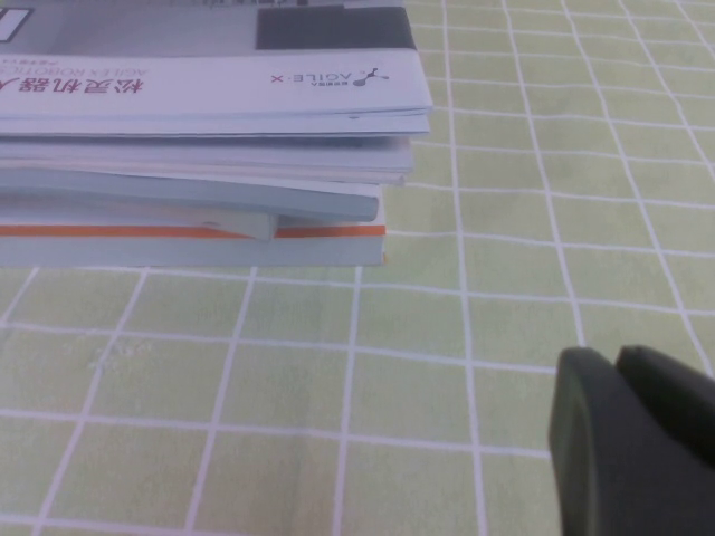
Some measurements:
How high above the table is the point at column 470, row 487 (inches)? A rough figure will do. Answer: 0 inches
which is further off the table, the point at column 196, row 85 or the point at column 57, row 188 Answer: the point at column 196, row 85
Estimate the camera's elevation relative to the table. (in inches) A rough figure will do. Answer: 8 inches
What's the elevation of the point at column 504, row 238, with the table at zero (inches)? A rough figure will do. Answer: 0 inches
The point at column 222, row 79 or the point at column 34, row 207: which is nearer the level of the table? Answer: the point at column 34, row 207
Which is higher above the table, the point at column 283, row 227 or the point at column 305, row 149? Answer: the point at column 305, row 149
